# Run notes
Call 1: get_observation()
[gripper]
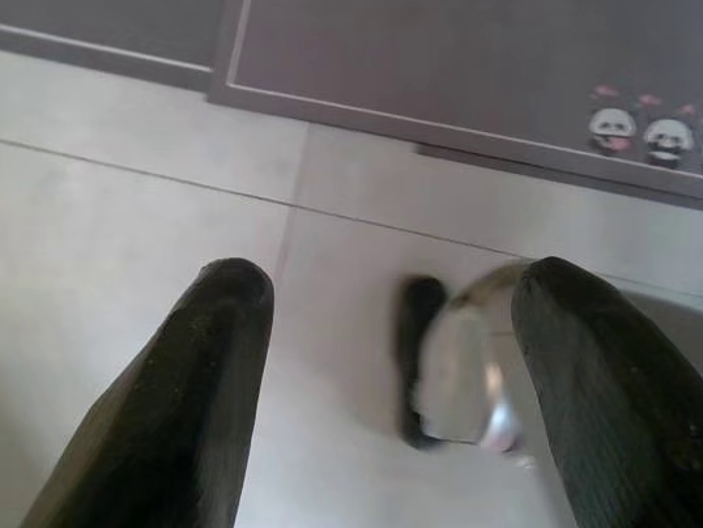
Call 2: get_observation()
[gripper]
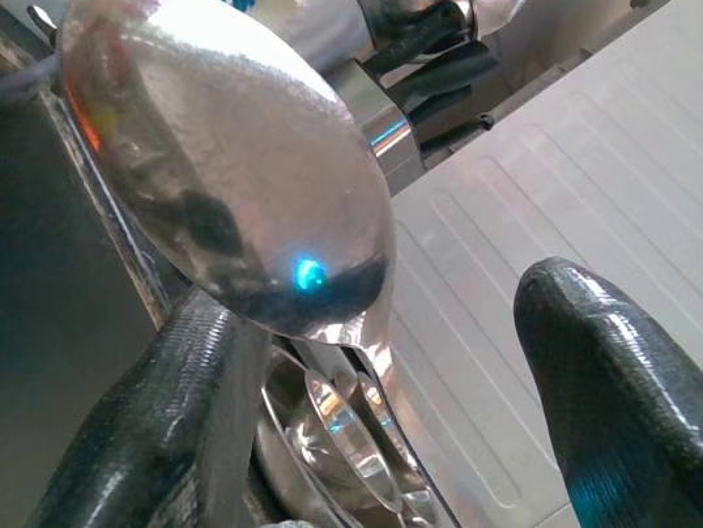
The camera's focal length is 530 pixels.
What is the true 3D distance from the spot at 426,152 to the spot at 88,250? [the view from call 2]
I'd say 321 millimeters.
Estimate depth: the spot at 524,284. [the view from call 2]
Around 97 millimeters.
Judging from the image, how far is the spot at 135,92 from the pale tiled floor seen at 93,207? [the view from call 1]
Roughly 149 millimeters in a straight line.
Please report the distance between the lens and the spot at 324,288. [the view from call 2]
Roughly 71 millimeters from the viewpoint.
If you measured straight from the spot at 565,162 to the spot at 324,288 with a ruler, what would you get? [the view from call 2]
728 millimeters
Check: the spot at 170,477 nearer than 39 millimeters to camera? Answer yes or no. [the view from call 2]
No
